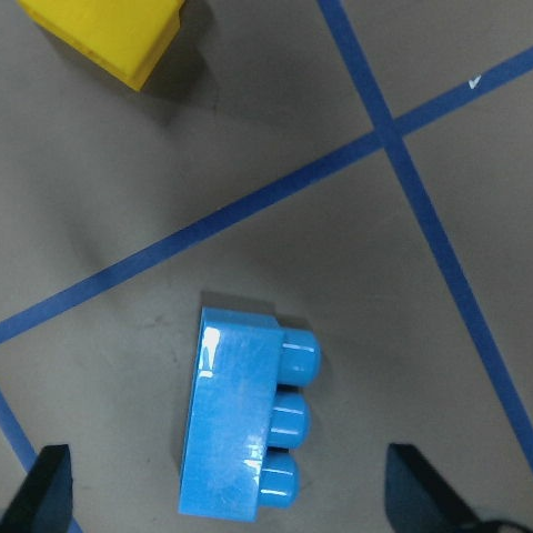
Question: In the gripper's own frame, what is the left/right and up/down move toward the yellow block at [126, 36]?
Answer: 4.1 cm to the left / 14.8 cm up

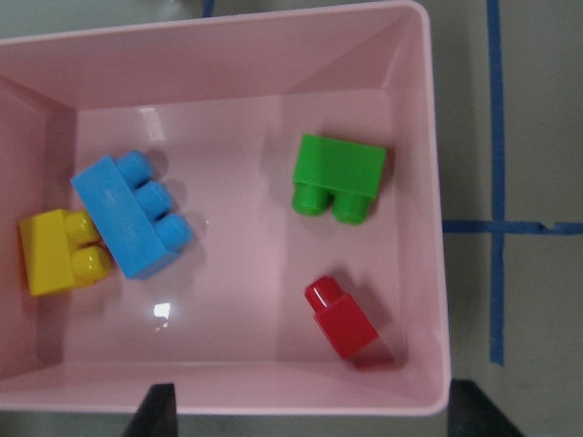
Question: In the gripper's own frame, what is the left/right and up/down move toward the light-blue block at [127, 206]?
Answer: 12.8 cm to the left / 5.6 cm up

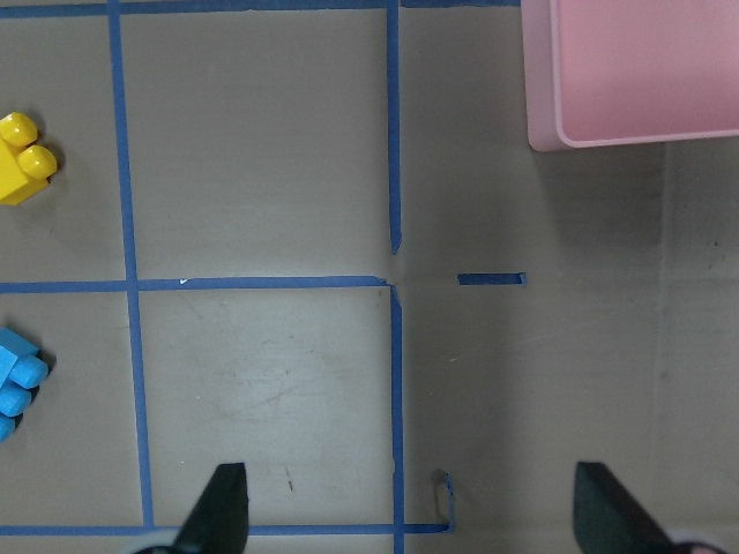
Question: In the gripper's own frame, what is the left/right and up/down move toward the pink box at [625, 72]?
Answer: 20.2 cm to the right / 20.0 cm up

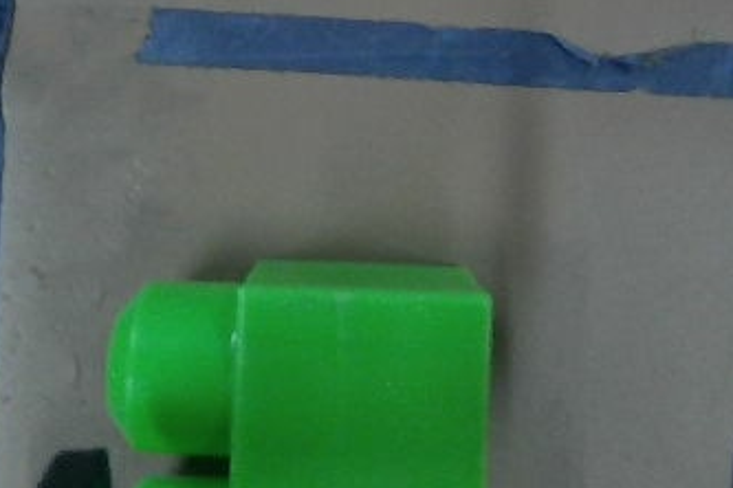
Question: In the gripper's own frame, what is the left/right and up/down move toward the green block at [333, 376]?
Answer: 1.3 cm to the left / 1.9 cm up

